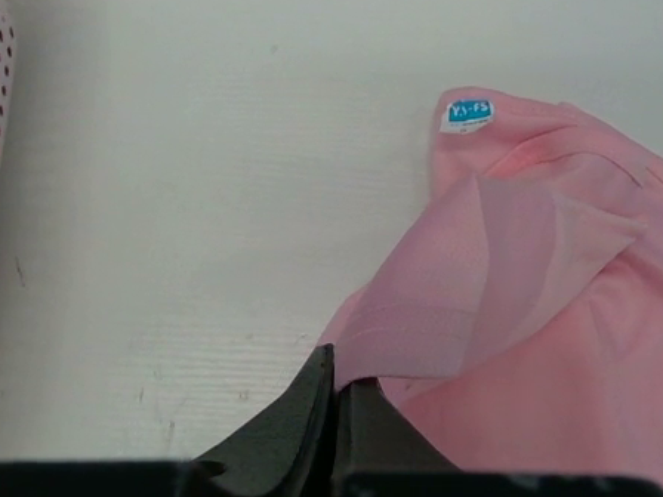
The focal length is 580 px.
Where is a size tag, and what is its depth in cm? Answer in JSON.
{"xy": [465, 116], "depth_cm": 30.3}
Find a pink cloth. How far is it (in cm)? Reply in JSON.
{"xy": [573, 315], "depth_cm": 28.1}
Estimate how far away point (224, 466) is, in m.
0.074
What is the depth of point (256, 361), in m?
0.290
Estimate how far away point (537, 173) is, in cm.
29.4
